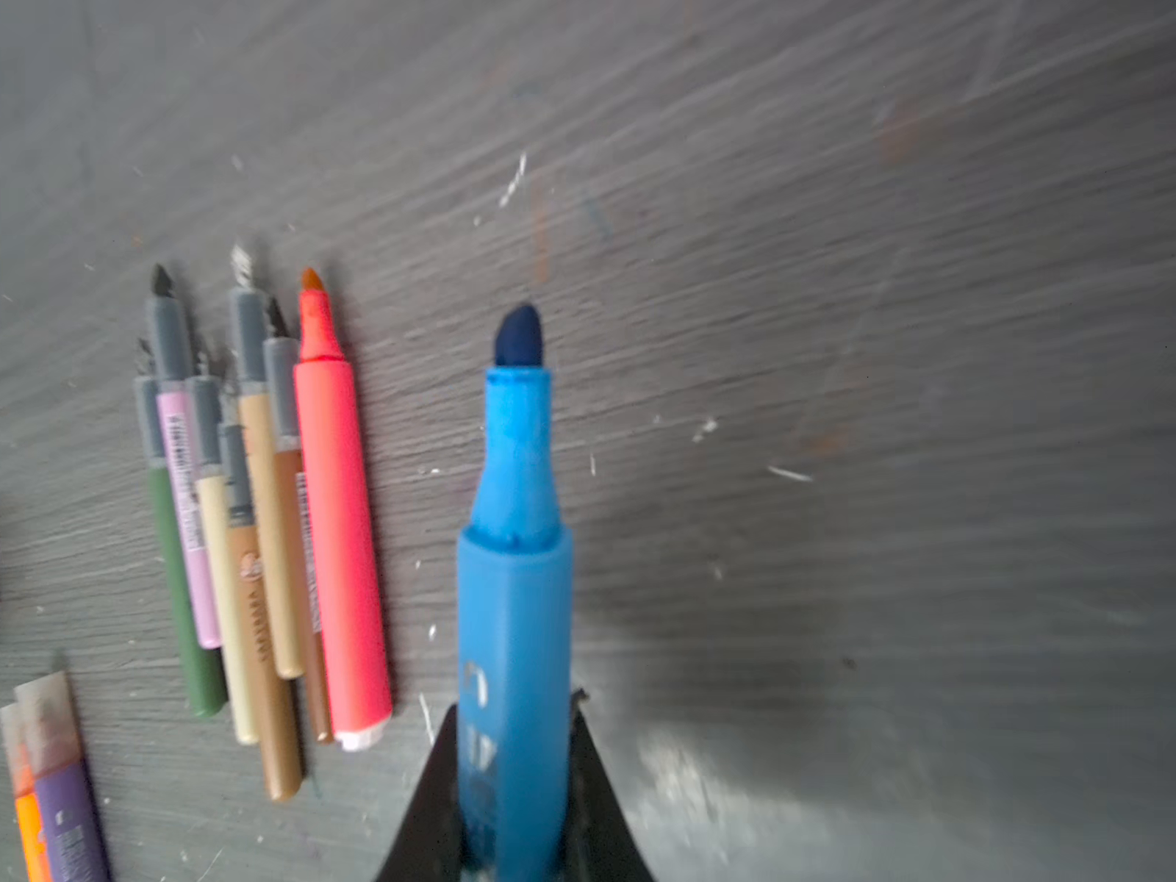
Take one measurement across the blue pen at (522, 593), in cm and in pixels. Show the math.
Actual size ≈ 1.3 cm
Endpoints: (459, 593), (571, 593)
Size in the image = 571 - 459 = 112 px
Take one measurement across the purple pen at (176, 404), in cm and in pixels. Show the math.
Actual size ≈ 12.1 cm
Endpoints: (161, 266), (203, 647)
Size in the image = √((203 - 161)² + (647 - 266)²) = 383 px
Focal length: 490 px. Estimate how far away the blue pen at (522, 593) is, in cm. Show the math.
Distance = focal length × actual size / size in the image = 490 × 1.3 / 112 = 5.7 cm
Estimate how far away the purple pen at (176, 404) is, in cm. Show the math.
Distance = focal length × actual size / size in the image = 490 × 12.1 / 383 = 15.5 cm
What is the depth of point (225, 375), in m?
0.166
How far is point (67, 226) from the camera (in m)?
0.202
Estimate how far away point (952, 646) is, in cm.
8.9
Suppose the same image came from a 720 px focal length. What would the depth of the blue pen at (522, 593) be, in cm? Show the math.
Distance = focal length × actual size / size in the image = 720 × 1.3 / 112 = 8.4 cm
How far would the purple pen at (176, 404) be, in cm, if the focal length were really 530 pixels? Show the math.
Distance = focal length × actual size / size in the image = 530 × 12.1 / 383 = 16.7 cm
